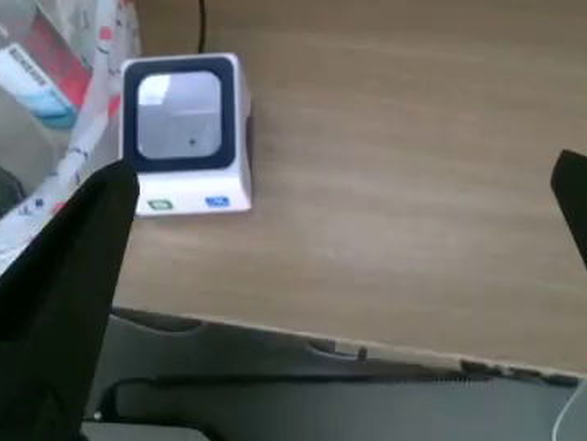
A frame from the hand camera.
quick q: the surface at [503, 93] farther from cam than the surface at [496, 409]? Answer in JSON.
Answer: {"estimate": false}
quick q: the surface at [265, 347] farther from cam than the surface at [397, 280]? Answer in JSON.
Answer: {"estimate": true}
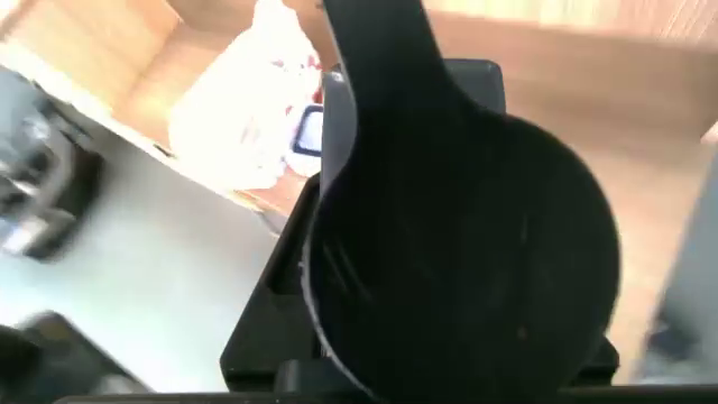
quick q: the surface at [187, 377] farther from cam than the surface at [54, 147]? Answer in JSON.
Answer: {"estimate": false}
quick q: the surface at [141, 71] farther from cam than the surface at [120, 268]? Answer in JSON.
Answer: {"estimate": false}
